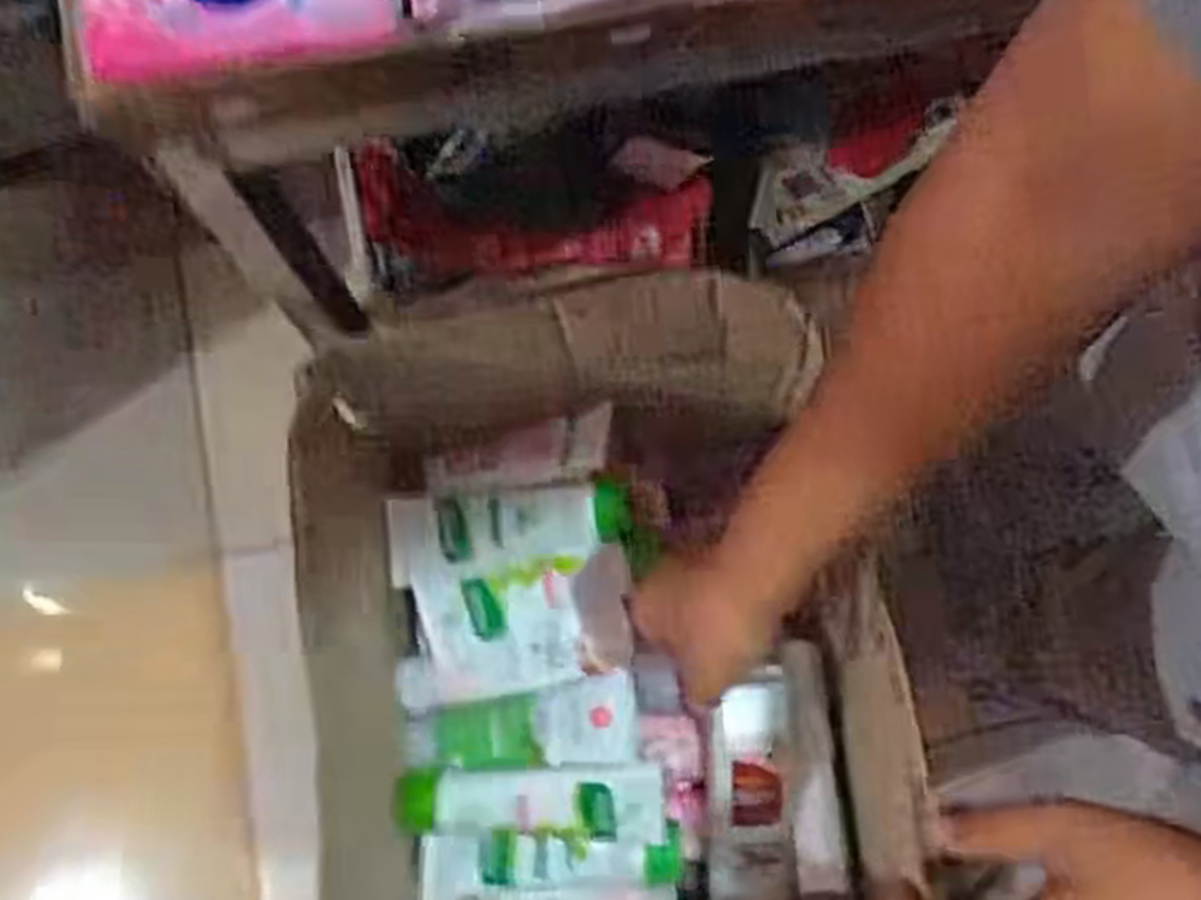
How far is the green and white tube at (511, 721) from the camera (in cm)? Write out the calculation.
Edge pixels: (404, 756), (639, 713)
Real size ~ 15.1 cm
Size in pixels = sqrt((639 - 404)**2 + (756 - 713)**2) = 239 px
Focal length ~ 1190 px
Distance from the camera = focal length * real size / size in pixels = 1190 * 15.1 / 239 = 75.2 cm
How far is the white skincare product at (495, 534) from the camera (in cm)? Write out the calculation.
Edge pixels: (387, 544), (630, 506)
Real size ~ 16.0 cm
Size in pixels = sqrt((630 - 387)**2 + (544 - 506)**2) = 246 px
Distance from the camera = focal length * real size / size in pixels = 1190 * 16.0 / 246 = 77.4 cm
